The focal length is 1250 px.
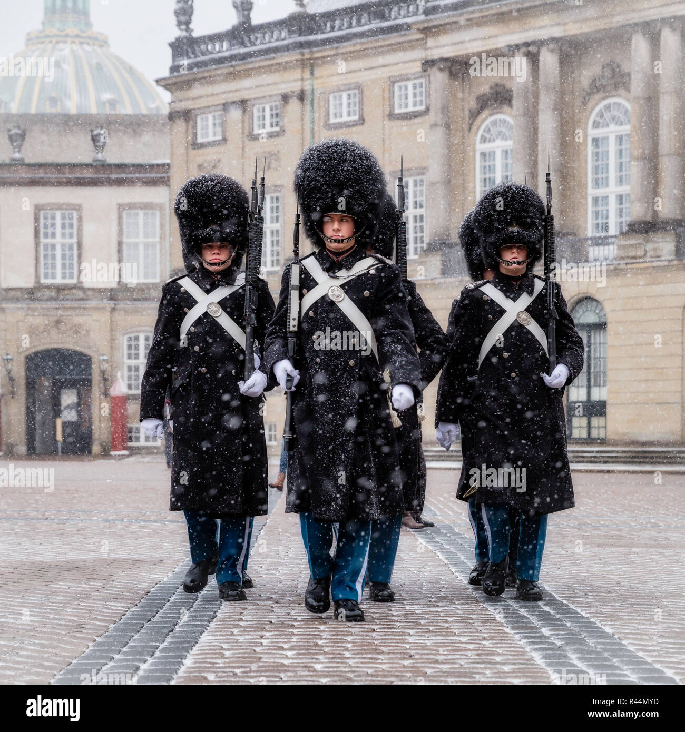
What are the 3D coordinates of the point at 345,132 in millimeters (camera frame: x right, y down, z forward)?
(97, -6626, 35312)

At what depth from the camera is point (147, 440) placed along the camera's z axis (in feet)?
121

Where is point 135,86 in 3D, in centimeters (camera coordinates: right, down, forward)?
(-1160, -1564, 6969)

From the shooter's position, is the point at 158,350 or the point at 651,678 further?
the point at 158,350

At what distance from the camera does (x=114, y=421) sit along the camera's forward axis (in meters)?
36.5

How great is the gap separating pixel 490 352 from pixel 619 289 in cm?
2318

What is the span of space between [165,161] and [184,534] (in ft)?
102

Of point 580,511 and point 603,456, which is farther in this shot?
point 603,456

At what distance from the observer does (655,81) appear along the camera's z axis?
2973 centimetres

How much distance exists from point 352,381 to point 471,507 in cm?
165

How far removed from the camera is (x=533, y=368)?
271 inches

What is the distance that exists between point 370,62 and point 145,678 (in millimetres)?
31763

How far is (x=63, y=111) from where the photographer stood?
66125 mm

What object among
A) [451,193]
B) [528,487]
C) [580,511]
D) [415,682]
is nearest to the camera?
[415,682]

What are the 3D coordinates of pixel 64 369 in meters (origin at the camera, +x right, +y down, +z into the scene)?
(-8.45, 0.12, 37.84)

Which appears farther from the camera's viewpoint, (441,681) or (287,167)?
(287,167)

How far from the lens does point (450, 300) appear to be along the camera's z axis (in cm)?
3178

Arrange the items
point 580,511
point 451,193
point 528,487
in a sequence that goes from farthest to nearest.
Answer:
point 451,193 → point 580,511 → point 528,487

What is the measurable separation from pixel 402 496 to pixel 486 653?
1330 mm

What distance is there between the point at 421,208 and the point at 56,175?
1191 centimetres

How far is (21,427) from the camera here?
37.5 meters

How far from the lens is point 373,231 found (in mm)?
6617

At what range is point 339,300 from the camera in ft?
20.6
